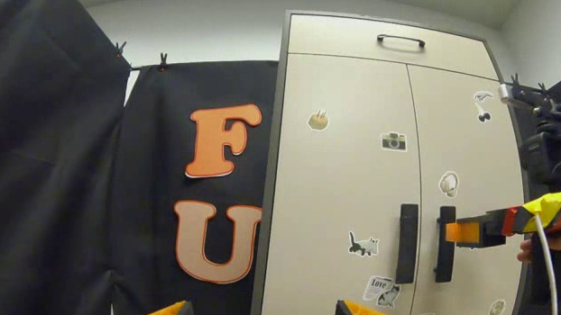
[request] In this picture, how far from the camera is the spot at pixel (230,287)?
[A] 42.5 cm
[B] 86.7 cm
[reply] B
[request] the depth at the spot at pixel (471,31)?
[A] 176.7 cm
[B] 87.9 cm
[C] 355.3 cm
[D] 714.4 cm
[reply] A
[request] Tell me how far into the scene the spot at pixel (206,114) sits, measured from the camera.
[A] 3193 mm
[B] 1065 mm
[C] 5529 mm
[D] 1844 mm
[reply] B
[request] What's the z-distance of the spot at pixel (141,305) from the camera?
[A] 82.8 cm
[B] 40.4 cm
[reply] A
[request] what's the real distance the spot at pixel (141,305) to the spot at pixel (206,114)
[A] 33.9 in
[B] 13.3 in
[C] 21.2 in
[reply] A
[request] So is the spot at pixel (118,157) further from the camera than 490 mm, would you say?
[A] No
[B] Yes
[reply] B
